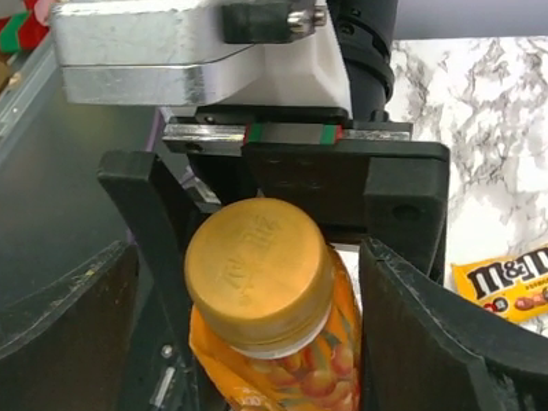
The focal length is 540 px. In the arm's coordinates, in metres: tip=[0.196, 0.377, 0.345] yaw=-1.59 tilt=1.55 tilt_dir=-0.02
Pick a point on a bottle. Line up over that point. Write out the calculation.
Bottle: pixel (275, 312)
Going straight down, the gripper lands at: (246, 252)
Error right in the image ~ 0.009 m
Error up in the image ~ -0.020 m
Image right, in the arm's axes = (cos(yaw), sin(yaw)) = (cos(-1.59), sin(-1.59)) = (-0.019, -1.000)
Image up, in the arm's axes = (-sin(yaw), cos(yaw)) = (1.000, -0.019)
Move = error right * image right + error up * image up = 0.009 * (-0.019, -1.000) + (-0.020) * (1.000, -0.019) = (-0.020, -0.009) m
New position = tip + move = (0.196, 0.377) + (-0.020, -0.009) = (0.176, 0.368) m
Length of the move = sqrt((-0.020)**2 + (-0.009)**2) = 0.022 m
Lined up before moving (within 0.02 m)? 0.022 >= 0.02, so no
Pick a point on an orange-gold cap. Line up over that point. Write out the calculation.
Orange-gold cap: pixel (257, 260)
Going straight down, the gripper lands at: (246, 252)
Error right in the image ~ 0.005 m
Error up in the image ~ -0.006 m
Image right, in the arm's axes = (cos(yaw), sin(yaw)) = (cos(-1.59), sin(-1.59)) = (-0.019, -1.000)
Image up, in the arm's axes = (-sin(yaw), cos(yaw)) = (1.000, -0.019)
Move = error right * image right + error up * image up = 0.005 * (-0.019, -1.000) + (-0.006) * (1.000, -0.019) = (-0.006, -0.005) m
New position = tip + move = (0.196, 0.377) + (-0.006, -0.005) = (0.190, 0.372) m
Length of the move = sqrt((-0.006)**2 + (-0.005)**2) = 0.008 m
Lined up before moving (within 0.02 m)? 0.008 < 0.02, so yes
